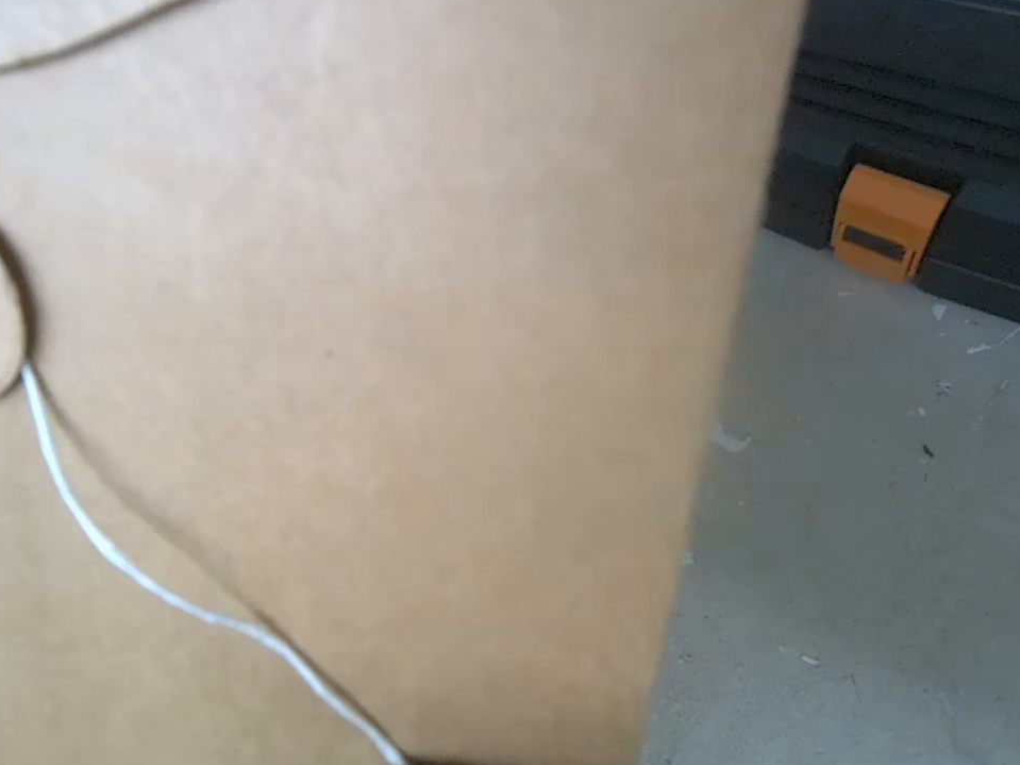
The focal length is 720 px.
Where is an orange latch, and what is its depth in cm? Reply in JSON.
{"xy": [891, 212], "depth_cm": 30.0}
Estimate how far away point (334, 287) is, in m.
0.073
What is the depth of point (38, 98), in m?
0.074
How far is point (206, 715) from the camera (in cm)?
9.9
